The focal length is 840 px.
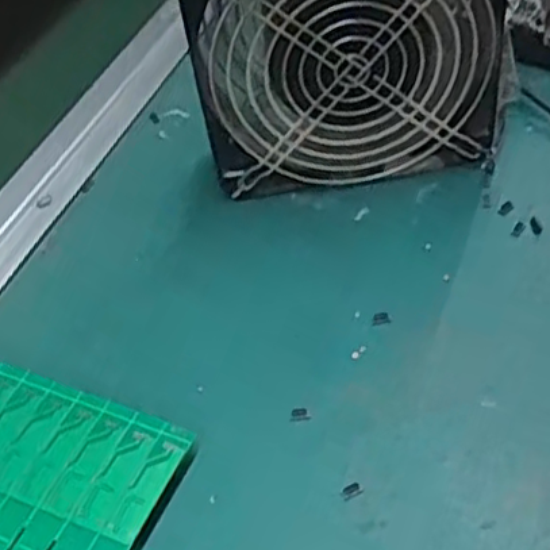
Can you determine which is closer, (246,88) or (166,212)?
(246,88)

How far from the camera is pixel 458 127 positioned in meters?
0.435

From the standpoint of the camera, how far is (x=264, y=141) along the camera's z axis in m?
0.427

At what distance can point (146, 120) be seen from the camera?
0.519m

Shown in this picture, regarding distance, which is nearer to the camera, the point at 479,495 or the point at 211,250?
the point at 479,495

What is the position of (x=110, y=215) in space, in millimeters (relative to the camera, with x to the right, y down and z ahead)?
(-90, -32, 460)

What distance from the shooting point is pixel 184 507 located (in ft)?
1.106

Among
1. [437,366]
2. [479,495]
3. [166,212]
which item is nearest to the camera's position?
[479,495]

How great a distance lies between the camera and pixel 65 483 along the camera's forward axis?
33.5 centimetres

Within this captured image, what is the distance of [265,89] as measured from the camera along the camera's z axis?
0.406 metres

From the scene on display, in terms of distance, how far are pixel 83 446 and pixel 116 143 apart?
220 mm

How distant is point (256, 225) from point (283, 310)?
0.196 feet

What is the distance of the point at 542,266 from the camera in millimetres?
402

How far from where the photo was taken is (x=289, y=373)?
0.372m

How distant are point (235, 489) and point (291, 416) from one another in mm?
40

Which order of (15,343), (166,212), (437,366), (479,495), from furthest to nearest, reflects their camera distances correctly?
1. (166,212)
2. (15,343)
3. (437,366)
4. (479,495)

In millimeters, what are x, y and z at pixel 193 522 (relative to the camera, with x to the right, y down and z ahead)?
(-32, 98, 332)

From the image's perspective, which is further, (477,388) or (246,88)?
(246,88)

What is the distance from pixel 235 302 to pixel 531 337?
5.48 inches

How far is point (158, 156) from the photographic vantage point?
1.623ft

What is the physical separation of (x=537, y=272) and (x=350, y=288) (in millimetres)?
91

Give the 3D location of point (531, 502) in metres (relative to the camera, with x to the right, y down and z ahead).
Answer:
(0.100, 0.088, 0.322)

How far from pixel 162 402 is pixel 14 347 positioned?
0.087 meters
